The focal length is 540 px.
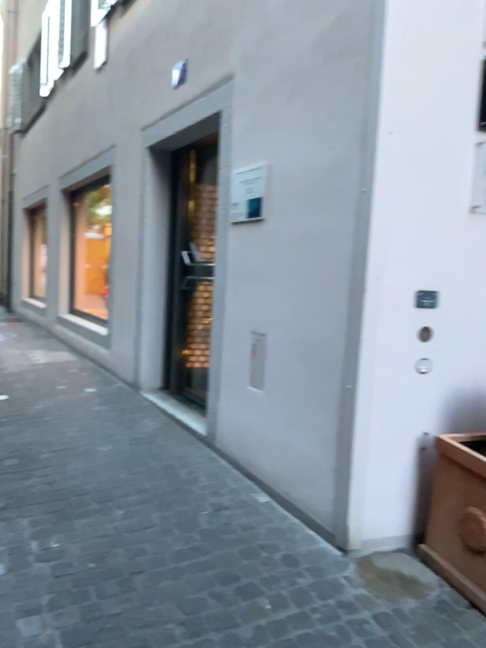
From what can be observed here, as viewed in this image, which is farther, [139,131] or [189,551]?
[139,131]

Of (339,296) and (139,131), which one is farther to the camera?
(139,131)

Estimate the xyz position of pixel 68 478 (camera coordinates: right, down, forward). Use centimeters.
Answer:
(-93, 87, 292)

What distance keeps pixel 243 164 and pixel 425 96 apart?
1.21 meters

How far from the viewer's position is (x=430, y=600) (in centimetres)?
206

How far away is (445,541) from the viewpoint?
2240mm

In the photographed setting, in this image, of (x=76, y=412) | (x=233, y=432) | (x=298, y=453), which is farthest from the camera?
(x=76, y=412)

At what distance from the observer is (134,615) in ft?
6.24

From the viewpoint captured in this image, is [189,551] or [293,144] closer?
[189,551]

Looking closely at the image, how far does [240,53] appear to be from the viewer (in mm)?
3236

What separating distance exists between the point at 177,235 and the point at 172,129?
2.82 feet

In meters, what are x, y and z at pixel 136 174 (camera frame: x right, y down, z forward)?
(-0.93, -1.25, 4.79)

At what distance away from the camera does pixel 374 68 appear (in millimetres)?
2213

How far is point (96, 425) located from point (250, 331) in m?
1.43

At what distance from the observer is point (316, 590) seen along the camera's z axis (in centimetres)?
209

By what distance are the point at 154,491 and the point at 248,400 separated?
2.35 feet

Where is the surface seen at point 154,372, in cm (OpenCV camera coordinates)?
(-76, 48, 475)

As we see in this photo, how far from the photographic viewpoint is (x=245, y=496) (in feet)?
9.24

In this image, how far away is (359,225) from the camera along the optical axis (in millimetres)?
2299

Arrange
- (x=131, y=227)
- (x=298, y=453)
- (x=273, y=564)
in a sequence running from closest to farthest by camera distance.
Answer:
(x=273, y=564)
(x=298, y=453)
(x=131, y=227)

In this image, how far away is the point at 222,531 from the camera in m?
2.47

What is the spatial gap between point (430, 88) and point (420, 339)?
40.9 inches

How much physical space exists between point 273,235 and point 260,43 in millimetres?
1093
